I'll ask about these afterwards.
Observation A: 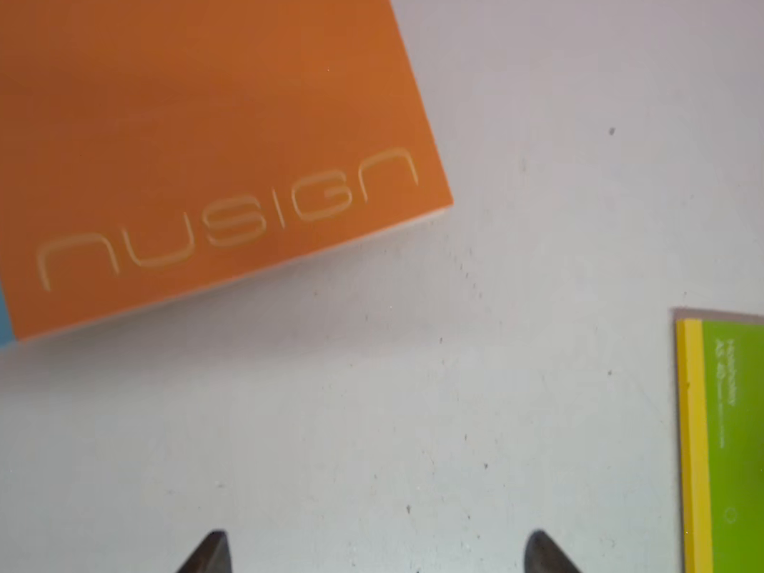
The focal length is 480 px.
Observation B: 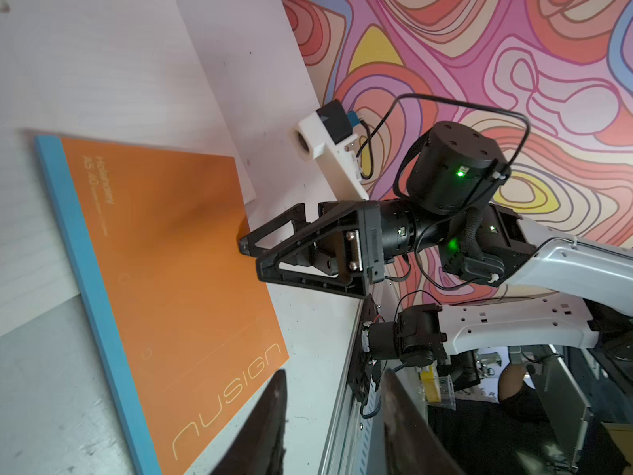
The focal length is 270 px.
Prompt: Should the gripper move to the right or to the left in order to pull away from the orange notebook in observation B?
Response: right

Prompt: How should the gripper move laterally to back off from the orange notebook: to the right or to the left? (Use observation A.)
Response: right

